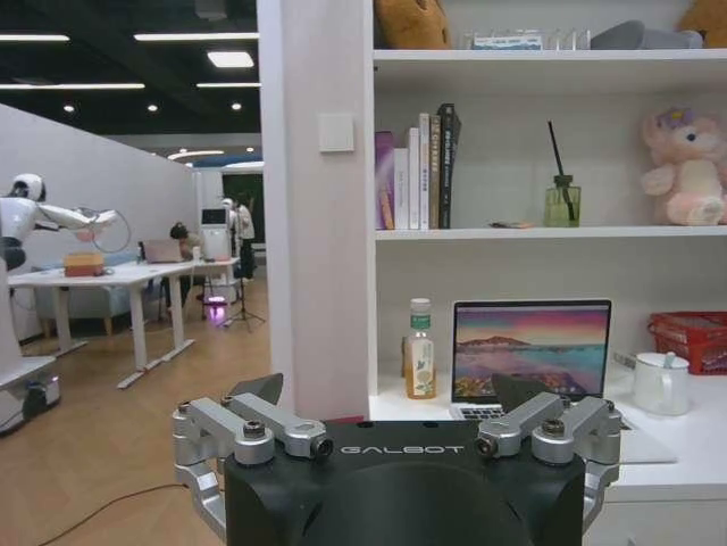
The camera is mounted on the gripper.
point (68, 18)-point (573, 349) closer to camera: point (573, 349)
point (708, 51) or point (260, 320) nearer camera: point (708, 51)
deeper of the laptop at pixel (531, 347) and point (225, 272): point (225, 272)
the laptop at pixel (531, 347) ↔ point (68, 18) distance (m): 6.3
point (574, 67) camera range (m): 0.9
